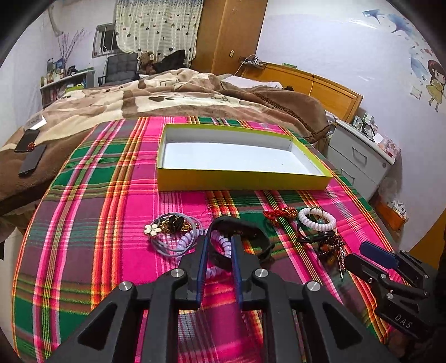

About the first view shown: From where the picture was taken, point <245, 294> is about 68 mm away.
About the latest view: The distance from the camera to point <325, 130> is 774 mm.
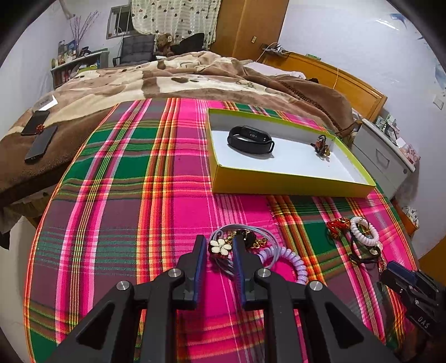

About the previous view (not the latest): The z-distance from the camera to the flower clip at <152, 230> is 147 mm.
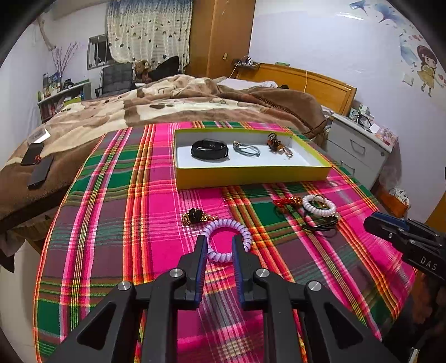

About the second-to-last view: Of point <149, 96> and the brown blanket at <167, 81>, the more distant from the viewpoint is the brown blanket at <167, 81>.
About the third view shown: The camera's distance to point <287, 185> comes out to 266 mm.
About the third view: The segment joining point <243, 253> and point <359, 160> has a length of 989 mm.
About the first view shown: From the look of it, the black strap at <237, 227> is 166 mm from the camera.
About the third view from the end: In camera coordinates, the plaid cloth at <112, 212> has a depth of 163 mm.
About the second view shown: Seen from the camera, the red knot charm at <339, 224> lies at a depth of 156 mm.
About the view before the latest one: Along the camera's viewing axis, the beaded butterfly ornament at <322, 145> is 268 mm out.
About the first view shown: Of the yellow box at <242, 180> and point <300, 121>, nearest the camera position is the yellow box at <242, 180>.
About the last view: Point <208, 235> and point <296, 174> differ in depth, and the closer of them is point <208, 235>.
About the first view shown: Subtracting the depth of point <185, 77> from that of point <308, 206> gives -880 mm.
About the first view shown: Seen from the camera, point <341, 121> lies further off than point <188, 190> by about 501 mm.
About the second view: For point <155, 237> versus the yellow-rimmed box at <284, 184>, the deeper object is the yellow-rimmed box at <284, 184>.
